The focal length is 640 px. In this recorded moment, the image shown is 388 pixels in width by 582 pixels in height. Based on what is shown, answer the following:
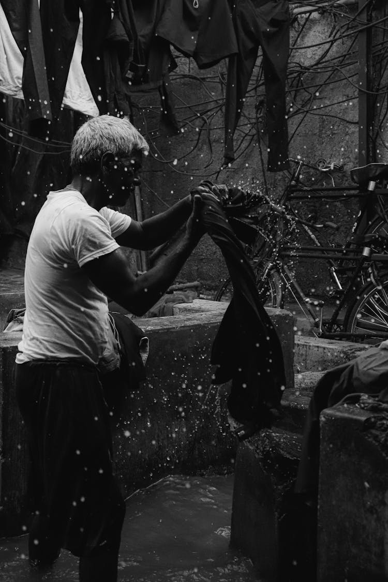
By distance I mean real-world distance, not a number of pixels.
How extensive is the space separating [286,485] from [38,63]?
172 inches

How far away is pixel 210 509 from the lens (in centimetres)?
404

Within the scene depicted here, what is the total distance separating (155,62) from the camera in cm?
661

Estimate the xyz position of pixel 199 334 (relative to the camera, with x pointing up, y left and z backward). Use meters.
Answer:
(-0.30, -0.04, -4.42)

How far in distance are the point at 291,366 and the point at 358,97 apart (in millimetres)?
4300

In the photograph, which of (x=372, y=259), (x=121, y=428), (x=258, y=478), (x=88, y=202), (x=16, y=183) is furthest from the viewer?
(x=16, y=183)

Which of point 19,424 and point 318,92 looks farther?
point 318,92

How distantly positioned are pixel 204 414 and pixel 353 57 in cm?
571

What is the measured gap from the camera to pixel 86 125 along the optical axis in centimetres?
271

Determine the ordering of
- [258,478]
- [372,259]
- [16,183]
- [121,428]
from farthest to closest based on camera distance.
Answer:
1. [16,183]
2. [372,259]
3. [121,428]
4. [258,478]

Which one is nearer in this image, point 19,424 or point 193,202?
point 193,202

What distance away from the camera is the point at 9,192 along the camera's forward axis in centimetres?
817

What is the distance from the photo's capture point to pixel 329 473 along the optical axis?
2.56 metres

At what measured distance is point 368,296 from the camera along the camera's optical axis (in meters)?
6.13

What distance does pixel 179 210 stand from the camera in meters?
3.09

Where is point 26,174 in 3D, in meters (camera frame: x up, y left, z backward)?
(1.52, 2.18, -8.35)

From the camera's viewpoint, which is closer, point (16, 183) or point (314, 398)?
point (314, 398)

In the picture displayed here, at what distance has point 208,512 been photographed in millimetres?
4004

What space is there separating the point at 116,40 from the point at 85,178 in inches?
152

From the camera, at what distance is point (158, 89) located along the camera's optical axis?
6.79 meters

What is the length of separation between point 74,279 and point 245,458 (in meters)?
1.38

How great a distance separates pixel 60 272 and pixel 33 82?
3.69 meters

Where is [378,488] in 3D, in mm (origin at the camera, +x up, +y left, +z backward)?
(-736, -690, -2393)
